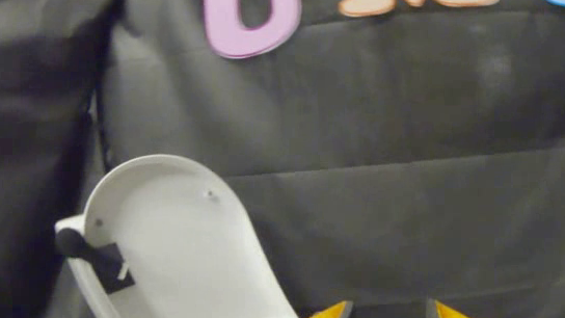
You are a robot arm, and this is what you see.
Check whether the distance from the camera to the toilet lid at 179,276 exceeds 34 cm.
yes
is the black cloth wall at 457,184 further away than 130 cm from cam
no
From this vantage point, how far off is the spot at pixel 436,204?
approx. 66.3 cm
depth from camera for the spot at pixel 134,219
approx. 48.6 cm
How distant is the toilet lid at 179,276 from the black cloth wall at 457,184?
approx. 58.2 cm
